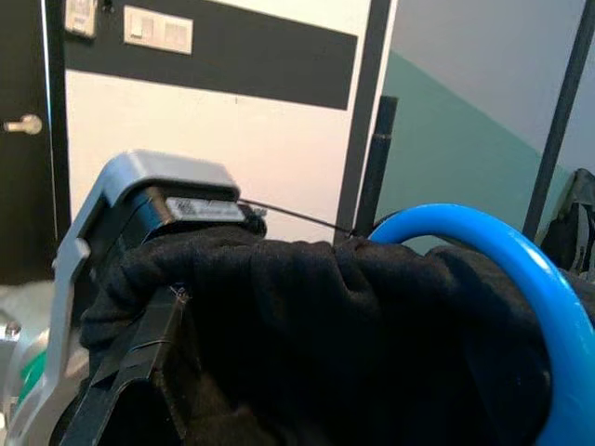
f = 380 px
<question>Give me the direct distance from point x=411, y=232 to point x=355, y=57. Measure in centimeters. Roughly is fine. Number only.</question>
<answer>121</answer>
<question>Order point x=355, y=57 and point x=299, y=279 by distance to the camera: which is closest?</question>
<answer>point x=299, y=279</answer>
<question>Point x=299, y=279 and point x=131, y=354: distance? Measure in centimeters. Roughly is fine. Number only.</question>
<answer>4</answer>
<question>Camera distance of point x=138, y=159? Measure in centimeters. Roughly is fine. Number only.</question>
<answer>12</answer>
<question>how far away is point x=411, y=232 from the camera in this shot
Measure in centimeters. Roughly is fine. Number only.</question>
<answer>9</answer>
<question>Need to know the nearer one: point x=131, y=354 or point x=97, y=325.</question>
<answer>point x=131, y=354</answer>
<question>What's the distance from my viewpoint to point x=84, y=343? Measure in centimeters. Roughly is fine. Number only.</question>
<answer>9</answer>
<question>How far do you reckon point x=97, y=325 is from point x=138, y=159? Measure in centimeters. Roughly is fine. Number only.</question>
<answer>5</answer>
